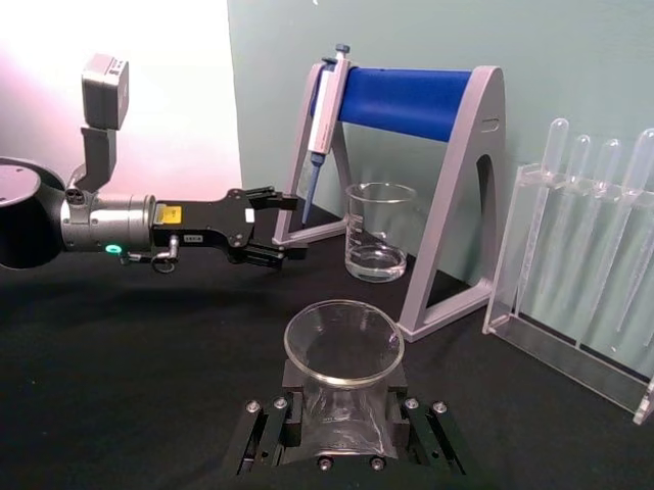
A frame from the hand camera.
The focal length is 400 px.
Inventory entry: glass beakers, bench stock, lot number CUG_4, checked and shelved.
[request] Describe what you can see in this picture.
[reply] A clear beaker is between gripper fingers in the foreground, with another robot arm, a pipette on a stand, a second beaker and a rack of test tubes on a black surface behind it.
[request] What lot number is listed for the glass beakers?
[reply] CUG_4
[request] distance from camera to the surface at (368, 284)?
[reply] 21.5 in
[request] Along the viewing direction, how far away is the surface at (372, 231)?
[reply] 20.5 in
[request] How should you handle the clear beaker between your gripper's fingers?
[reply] Gently, keeping it upright
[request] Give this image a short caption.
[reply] Robot grippers at a lab bench
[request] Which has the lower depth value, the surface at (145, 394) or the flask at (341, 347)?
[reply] the flask at (341, 347)
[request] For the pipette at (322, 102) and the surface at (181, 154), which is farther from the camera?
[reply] the surface at (181, 154)
